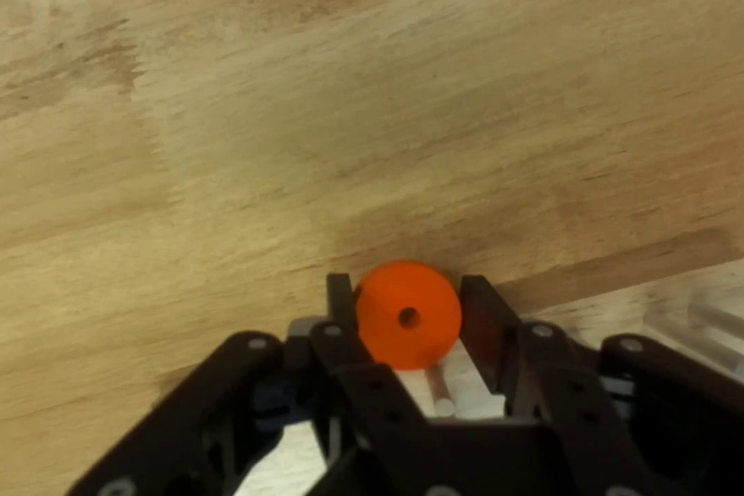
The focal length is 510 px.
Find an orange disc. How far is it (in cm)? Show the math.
Position in the image: (408, 308)
Edge pixels: (402, 260), (416, 368)
Size in pixels = sqrt((416 - 402)^2 + (368 - 260)^2) = 109 px
Real size ≈ 3.5 cm
Distance from the camera = focal length * real size / size in pixels = 510 * 3.5 / 109 = 16.4 cm
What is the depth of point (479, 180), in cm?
17.8
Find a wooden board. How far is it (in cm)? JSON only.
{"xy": [151, 157], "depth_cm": 19.0}
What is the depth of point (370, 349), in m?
0.165
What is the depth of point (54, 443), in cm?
21.2
